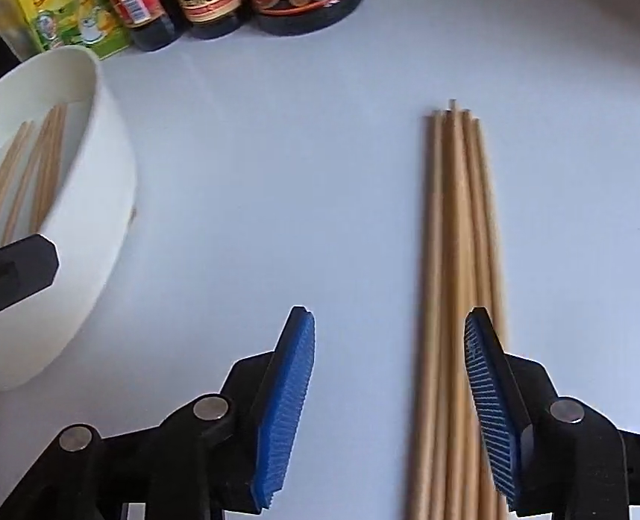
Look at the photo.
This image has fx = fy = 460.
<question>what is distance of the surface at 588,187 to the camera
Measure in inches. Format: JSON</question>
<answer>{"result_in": 8.9}</answer>
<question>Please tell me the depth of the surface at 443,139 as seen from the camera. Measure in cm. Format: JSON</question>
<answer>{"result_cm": 26.2}</answer>
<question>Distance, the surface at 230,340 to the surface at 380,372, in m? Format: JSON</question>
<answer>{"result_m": 0.084}</answer>
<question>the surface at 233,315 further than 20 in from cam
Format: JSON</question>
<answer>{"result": false}</answer>
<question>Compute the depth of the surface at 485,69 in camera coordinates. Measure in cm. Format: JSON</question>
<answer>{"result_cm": 28.4}</answer>
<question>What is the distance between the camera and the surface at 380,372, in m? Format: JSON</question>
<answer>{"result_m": 0.217}</answer>
